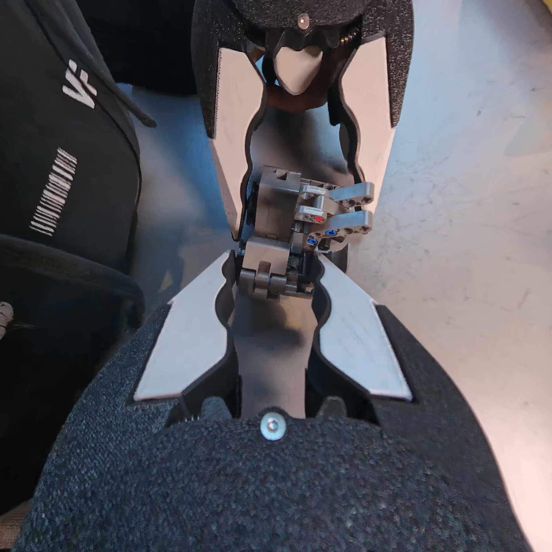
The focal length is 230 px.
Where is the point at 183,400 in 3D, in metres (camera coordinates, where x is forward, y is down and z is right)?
(0.062, 0.033, -0.025)

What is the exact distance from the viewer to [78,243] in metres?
0.131

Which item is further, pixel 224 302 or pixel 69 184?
pixel 69 184

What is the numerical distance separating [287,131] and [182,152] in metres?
0.097

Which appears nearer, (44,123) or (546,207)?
(44,123)

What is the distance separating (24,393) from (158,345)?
0.353ft

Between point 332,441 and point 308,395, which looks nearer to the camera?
point 332,441

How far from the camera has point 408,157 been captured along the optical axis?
0.190 m

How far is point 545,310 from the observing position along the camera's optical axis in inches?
6.01

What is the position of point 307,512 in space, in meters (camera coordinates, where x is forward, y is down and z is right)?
(0.040, 0.041, 0.005)

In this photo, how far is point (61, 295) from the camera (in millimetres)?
119

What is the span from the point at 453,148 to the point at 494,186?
0.143ft

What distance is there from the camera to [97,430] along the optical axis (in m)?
0.054

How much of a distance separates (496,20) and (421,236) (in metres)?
0.239

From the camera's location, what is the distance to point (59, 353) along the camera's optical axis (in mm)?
128

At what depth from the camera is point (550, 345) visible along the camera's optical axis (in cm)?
14.7

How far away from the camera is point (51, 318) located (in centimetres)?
11.7

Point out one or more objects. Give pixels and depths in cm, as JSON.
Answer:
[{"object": "black bag", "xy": [59, 179], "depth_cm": 12.5}]
